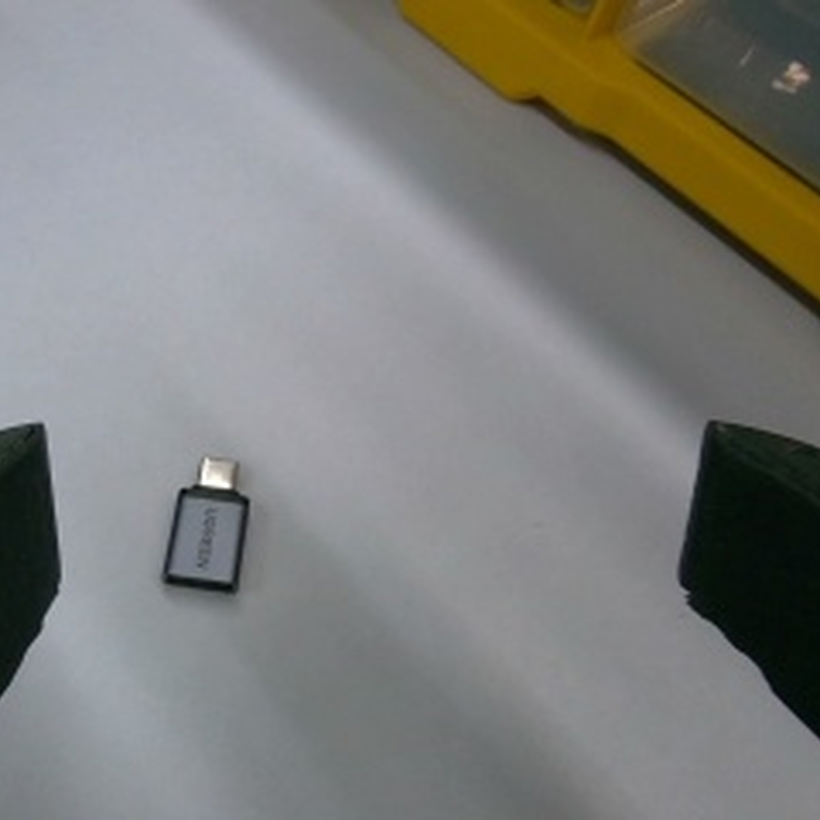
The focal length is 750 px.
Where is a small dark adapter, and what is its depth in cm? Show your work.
Position in the image: (210, 521)
Edges: (200, 584), (217, 459)
Size in the image = √((217 − 200)² + (584 − 459)²) = 126 px
True size ≈ 2.6 cm
Distance = focal length × true size ÷ size in the image = 750 × 2.6 ÷ 126 = 15.5 cm
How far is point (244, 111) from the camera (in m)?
0.209
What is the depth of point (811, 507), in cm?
7.4
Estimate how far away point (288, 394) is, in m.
0.165
